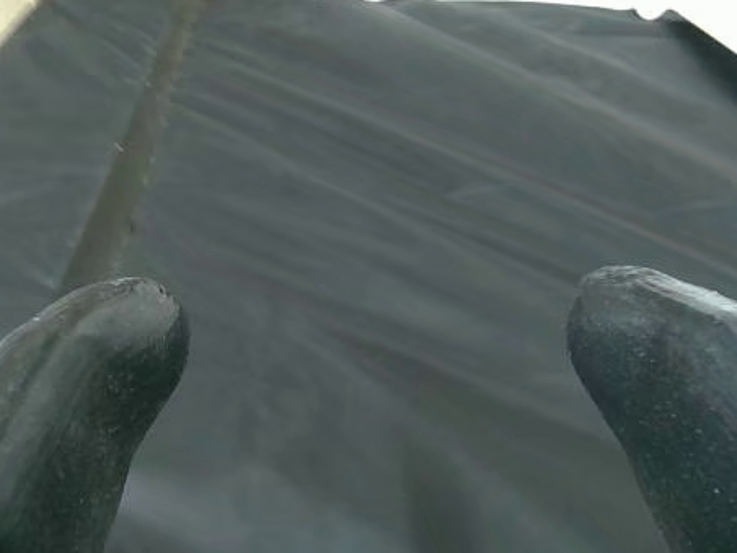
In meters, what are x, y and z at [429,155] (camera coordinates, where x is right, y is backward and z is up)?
(0.030, -0.339, 0.061)

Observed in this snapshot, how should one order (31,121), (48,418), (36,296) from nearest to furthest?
(48,418) < (36,296) < (31,121)

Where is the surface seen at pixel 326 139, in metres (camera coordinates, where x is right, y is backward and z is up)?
(-0.022, -0.341, 0.071)

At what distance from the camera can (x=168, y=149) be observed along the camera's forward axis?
318 mm

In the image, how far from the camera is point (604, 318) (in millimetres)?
93

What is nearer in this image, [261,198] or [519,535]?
[519,535]

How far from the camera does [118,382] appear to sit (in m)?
0.076

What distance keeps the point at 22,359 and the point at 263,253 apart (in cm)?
19.7

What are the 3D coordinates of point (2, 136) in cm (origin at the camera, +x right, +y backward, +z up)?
(-17.9, -31.1, 6.9)

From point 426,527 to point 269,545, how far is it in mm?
42

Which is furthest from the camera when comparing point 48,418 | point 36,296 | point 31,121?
point 31,121

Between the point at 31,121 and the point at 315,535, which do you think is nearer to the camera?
the point at 315,535

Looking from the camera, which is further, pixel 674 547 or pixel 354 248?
pixel 354 248

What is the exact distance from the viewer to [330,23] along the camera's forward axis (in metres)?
0.466

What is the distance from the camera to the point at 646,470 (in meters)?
0.086

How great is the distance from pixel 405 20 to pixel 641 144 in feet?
0.661

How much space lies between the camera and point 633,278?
0.091 metres

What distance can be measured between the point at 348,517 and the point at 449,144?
21.9 cm

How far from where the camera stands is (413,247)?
27.8cm

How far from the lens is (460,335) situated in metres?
0.241

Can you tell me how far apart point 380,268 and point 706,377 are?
19.4cm

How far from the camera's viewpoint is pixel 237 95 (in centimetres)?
36.9

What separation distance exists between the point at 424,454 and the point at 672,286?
0.128 metres
